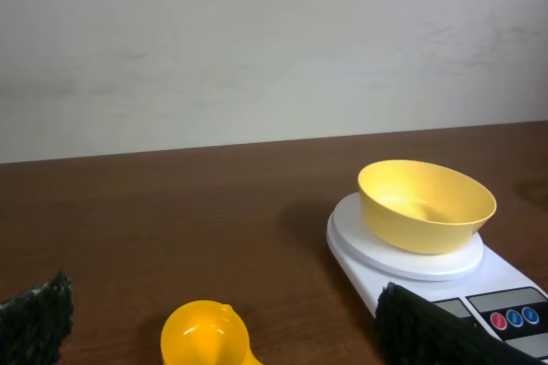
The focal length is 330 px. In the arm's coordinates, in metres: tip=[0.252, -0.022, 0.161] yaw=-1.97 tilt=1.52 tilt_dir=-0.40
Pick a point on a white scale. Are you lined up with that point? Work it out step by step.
White scale: at (467, 280)
Where the gripper would land if lowered straight down: below the picture
Gap right in the picture ≈ 0.212 m
Gap up in the picture ≈ 0.149 m
Picture right, in the arm's axes = (cos(yaw), sin(yaw)) = (cos(-1.97), sin(-1.97)) = (-0.389, -0.921)
Picture up, in the arm's axes = (-sin(yaw), cos(yaw)) = (0.921, -0.389)
Move = gap right × picture right + gap up × picture up = 0.212 × (-0.389, -0.921) + 0.149 × (0.921, -0.389) = (0.055, -0.253) m
Target = tip + move = (0.252, -0.022) + (0.055, -0.253) = (0.307, -0.275) m
Distance to move = √(0.055² + (-0.253)²) = 0.259 m
Lined up (within 0.02 m)? 0.259 ≥ 0.02, so no
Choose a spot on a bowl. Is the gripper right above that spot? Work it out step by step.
Bowl: at (428, 206)
Where the gripper would land if lowered straight down: below the picture
Gap right in the picture ≈ 0.217 m
Gap up in the picture ≈ 0.238 m
Picture right, in the arm's axes = (cos(yaw), sin(yaw)) = (cos(-1.97), sin(-1.97)) = (-0.389, -0.921)
Picture up, in the arm's axes = (-sin(yaw), cos(yaw)) = (0.921, -0.389)
Move = gap right × picture right + gap up × picture up = 0.217 × (-0.389, -0.921) + 0.238 × (0.921, -0.389) = (0.135, -0.292) m
Target = tip + move = (0.252, -0.022) + (0.135, -0.292) = (0.387, -0.314) m
Distance to move = √(0.135² + (-0.292)²) = 0.322 m
Lined up (within 0.02 m)? 0.322 ≥ 0.02, so no
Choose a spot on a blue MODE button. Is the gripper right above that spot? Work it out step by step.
Blue MODE button: at (530, 314)
Where the gripper would land if lowered straight down: below the picture
Gap right in the picture ≈ 0.242 m
Gap up in the picture ≈ 0.115 m
Picture right, in the arm's axes = (cos(yaw), sin(yaw)) = (cos(-1.97), sin(-1.97)) = (-0.389, -0.921)
Picture up, in the arm's axes = (-sin(yaw), cos(yaw)) = (0.921, -0.389)
Move = gap right × picture right + gap up × picture up = 0.242 × (-0.389, -0.921) + 0.115 × (0.921, -0.389) = (0.012, -0.268) m
Target = tip + move = (0.252, -0.022) + (0.012, -0.268) = (0.264, -0.290) m
Distance to move = √(0.012² + (-0.268)²) = 0.268 m
Lined up (within 0.02 m)? 0.268 ≥ 0.02, so no
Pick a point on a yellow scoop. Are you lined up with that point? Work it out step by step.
Yellow scoop: at (205, 339)
Where the gripper would land if lowered straight down: below the picture
Gap right in the picture ≈ -0.024 m
Gap up in the picture ≈ 0.101 m
Picture right, in the arm's axes = (cos(yaw), sin(yaw)) = (cos(-1.97), sin(-1.97)) = (-0.389, -0.921)
Picture up, in the arm's axes = (-sin(yaw), cos(yaw)) = (0.921, -0.389)
Move = gap right × picture right + gap up × picture up = -0.024 × (-0.389, -0.921) + 0.101 × (0.921, -0.389) = (0.102, -0.017) m
Target = tip + move = (0.252, -0.022) + (0.102, -0.017) = (0.354, -0.039) m
Distance to move = √(0.102² + (-0.017)²) = 0.103 m
Lined up (within 0.02 m)? 0.103 ≥ 0.02, so no
